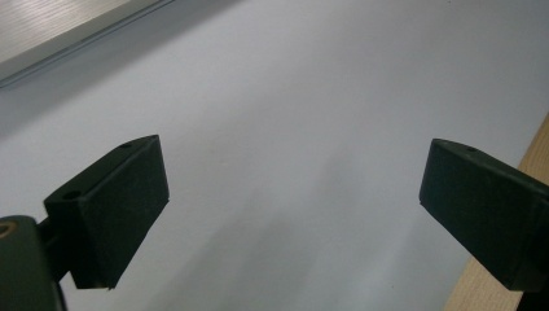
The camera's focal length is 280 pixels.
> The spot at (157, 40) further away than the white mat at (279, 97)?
Yes.
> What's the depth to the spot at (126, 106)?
17.5 cm.
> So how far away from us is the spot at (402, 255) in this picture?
13.0 cm.
